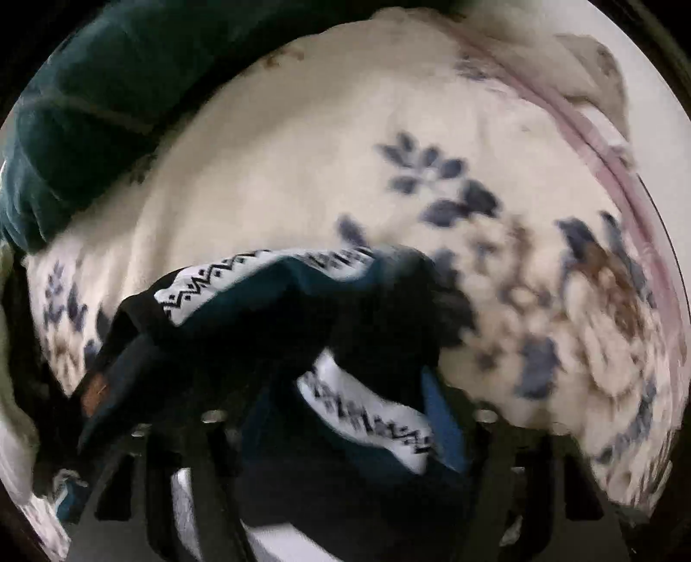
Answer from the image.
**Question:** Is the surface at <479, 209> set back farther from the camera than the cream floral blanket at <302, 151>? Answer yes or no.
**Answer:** no

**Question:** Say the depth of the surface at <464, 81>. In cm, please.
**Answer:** 18

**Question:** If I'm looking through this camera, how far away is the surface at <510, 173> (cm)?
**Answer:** 16

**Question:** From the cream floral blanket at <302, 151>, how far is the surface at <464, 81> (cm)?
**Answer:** 17

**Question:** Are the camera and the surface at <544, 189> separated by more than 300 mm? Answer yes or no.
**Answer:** no

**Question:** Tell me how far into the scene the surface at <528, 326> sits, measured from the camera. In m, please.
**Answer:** 0.14

